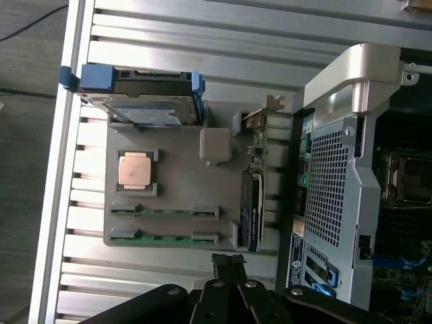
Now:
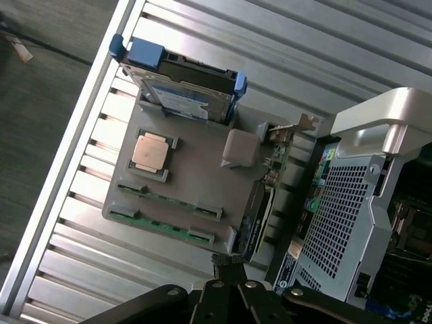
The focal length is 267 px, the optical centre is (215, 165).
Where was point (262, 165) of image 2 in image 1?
[246, 155]
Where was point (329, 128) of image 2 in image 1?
[301, 102]
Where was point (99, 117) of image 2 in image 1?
[76, 149]
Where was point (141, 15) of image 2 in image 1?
[91, 38]
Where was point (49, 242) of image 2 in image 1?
[60, 283]
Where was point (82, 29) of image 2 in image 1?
[45, 65]
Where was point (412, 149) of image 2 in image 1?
[380, 102]
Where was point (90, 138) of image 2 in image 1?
[73, 171]
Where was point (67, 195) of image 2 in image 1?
[66, 233]
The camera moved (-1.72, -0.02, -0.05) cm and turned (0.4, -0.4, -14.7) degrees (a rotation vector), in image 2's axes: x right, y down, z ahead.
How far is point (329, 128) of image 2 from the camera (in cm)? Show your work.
In image 1: (301, 102)
Lens distortion: small
With the camera's turn undone = (301, 102) rotated by (-0.4, 0.4, 14.7) degrees = (316, 128)
Shift in x = 316 − 329 = -13 px
Pixels from centre = 316 − 215 = 101 px
Depth = (focal length × move right − pixels from centre × move ahead) / shift = (267 × (-1.72) − 101 × (-0.05)) / (-13) = (-459.24 − (-5.05)) / (-13) = -454.19 / (-13) = 34.9 cm
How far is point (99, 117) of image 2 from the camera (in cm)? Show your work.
In image 1: (76, 149)
Lens distortion: small
With the camera's turn undone = (76, 149) rotated by (-0.4, 0.4, 14.7) degrees = (87, 117)
Shift in x = 87 − 99 = -12 px
Pixels from centre = 87 − 215 = -128 px
Depth = (focal length × move right − pixels from centre × move ahead) / shift = (267 × (-1.72) − (-128) × (-0.05)) / (-12) = (-459.24 − 6.4) / (-12) = -465.64 / (-12) = 38.8 cm
